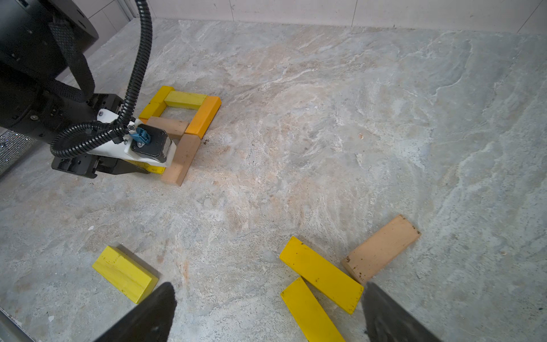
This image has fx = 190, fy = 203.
does the spot at (280, 58) sit further than 7 inches away from the lens
Answer:
Yes
What's the camera's distance to the spot at (314, 309) in inches?
Answer:
7.9
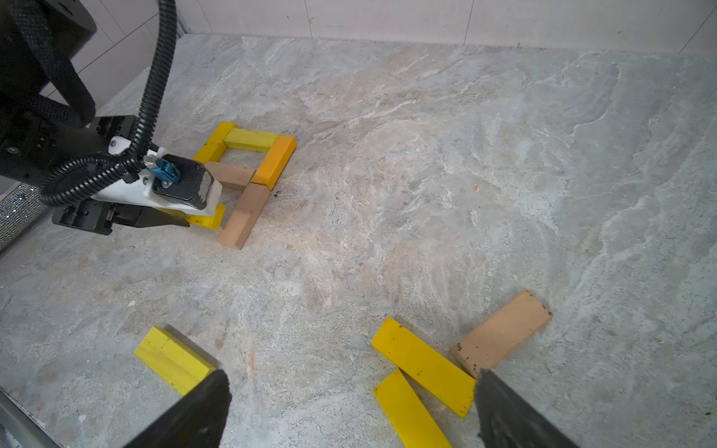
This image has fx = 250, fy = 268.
does the spot at (542, 218) sit further than 5 inches away from the lens
Answer:
Yes
What's the camera's distance to the spot at (596, 101) in inches?
Answer:
13.7
